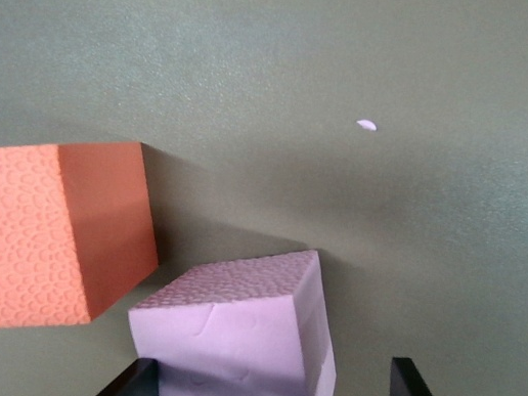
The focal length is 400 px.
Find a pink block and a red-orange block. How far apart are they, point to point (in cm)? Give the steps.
Pink block: pixel (236, 331), depth ≈ 13.6 cm
Red-orange block: pixel (63, 244), depth ≈ 12.6 cm
Gap in the image plane ≈ 6.2 cm
Depth gap = 13.6 − 12.6 = 1.0 cm
Total distance = √(gap in the image plane² + depth gap²) = √(6.2² + 1.0²) = 6.3 cm
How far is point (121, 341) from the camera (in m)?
0.20
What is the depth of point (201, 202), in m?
0.18
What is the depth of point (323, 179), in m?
0.18
